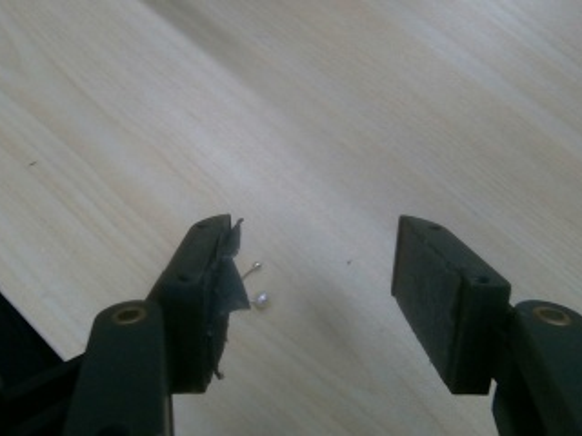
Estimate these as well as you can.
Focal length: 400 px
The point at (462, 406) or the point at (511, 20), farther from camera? The point at (511, 20)
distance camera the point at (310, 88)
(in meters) 0.169 metres
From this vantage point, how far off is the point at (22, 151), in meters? 0.153 metres
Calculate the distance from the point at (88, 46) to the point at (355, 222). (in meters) 0.138 metres
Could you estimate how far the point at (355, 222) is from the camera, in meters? 0.153 metres
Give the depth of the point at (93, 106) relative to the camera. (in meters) 0.161 metres
